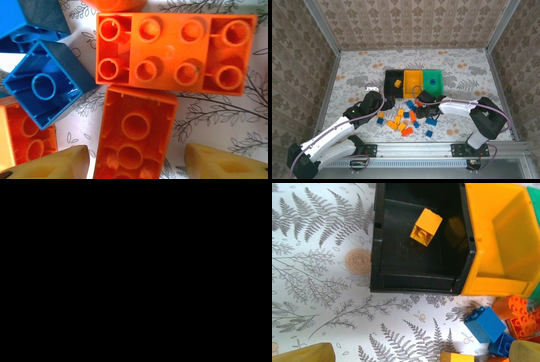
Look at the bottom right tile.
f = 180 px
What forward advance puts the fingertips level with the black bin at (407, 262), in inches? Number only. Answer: 7.2
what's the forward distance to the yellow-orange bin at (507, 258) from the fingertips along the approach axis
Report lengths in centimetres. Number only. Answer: 22.9
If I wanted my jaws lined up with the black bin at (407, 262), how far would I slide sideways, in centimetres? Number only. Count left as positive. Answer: 1.8
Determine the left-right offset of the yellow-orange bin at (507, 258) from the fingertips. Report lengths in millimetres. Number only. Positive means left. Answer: -154
